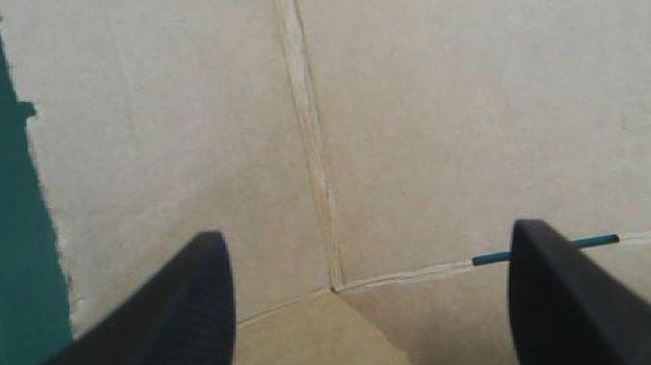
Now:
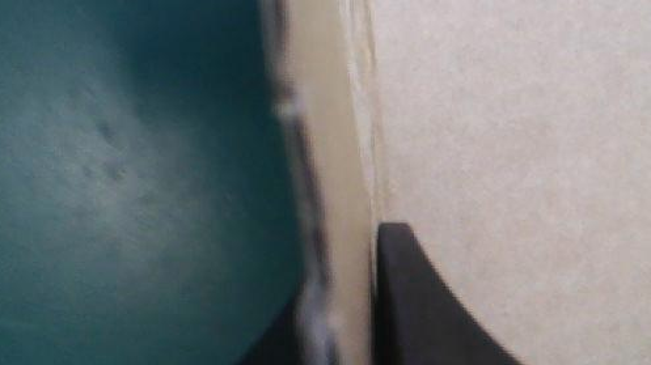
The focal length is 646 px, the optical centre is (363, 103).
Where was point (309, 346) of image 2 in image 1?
on the gripper
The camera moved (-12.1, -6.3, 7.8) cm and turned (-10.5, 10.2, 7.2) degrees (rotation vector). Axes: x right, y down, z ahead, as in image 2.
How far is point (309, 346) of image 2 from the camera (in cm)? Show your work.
Match in image 1: it moves with the camera, so can't triangulate
Depth ≈ 7.9 cm
